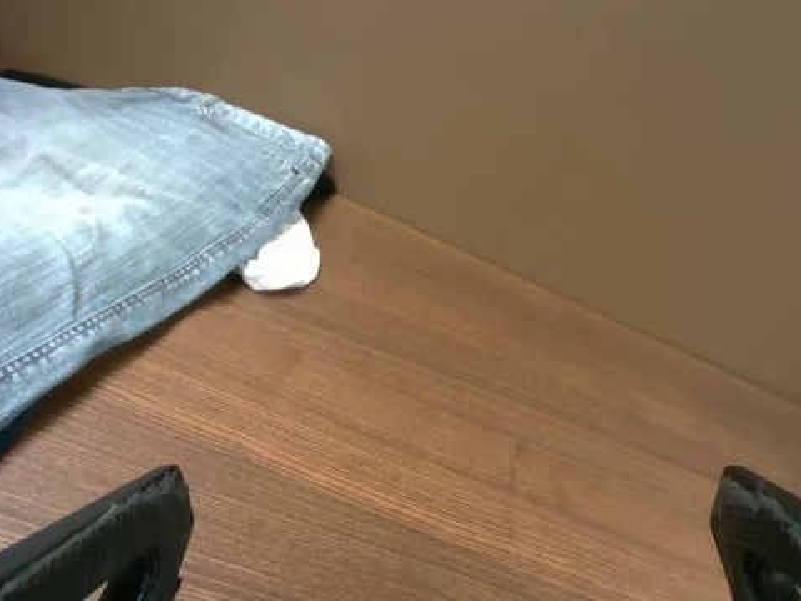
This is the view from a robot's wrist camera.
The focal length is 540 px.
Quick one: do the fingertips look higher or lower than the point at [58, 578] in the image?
higher
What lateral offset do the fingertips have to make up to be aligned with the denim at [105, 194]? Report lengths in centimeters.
22.9 cm to the left
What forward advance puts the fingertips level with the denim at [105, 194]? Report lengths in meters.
0.274 m
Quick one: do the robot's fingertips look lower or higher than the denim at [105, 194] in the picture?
lower
